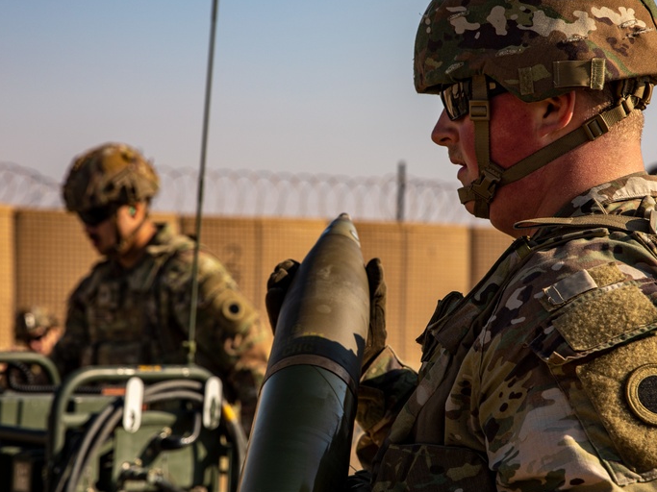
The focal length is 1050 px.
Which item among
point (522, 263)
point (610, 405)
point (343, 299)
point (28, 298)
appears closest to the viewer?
point (610, 405)

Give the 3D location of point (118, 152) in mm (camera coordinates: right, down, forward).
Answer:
(-1103, -493, 5482)

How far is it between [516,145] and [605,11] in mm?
281

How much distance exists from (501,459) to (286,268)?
107cm

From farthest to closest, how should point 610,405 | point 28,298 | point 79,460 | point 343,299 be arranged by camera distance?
point 28,298 → point 79,460 → point 343,299 → point 610,405

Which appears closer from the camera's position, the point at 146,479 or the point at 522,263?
the point at 522,263

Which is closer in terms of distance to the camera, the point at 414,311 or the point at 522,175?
the point at 522,175

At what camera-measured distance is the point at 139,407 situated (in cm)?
389

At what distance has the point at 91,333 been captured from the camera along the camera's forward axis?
5.54 m

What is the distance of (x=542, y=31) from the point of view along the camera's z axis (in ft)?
6.01

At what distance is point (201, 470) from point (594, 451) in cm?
300

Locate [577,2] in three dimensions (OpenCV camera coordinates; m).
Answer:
(0.43, -0.43, 1.84)

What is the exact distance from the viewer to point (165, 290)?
5162mm

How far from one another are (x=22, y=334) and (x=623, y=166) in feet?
18.8

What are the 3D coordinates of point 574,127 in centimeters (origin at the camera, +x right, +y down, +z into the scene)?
(43, -21, 184)

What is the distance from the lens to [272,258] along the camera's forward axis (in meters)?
14.0

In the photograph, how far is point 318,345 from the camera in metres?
2.17

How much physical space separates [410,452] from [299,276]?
0.78 meters

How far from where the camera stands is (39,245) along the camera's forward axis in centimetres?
1302

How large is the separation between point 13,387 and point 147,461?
108 cm

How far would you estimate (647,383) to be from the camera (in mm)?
1465

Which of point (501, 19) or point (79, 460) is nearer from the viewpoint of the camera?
point (501, 19)

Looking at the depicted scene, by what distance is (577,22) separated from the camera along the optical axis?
1.83 meters
